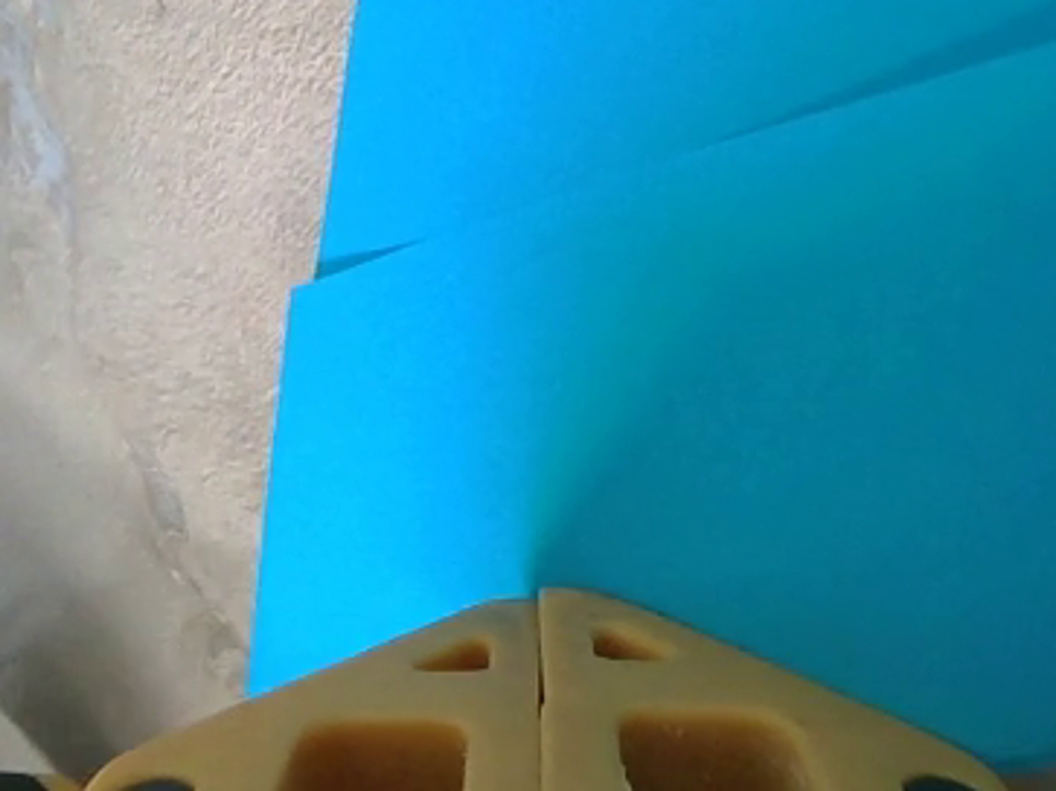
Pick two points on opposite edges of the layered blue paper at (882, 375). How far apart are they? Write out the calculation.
Real size ≈ 3.9 cm
Edges: (826, 112), (961, 740)
Apparent size = √((961 − 826)² + (740 − 112)²) = 642 px
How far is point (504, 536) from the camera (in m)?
0.091
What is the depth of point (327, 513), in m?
0.105
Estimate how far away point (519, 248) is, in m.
0.083
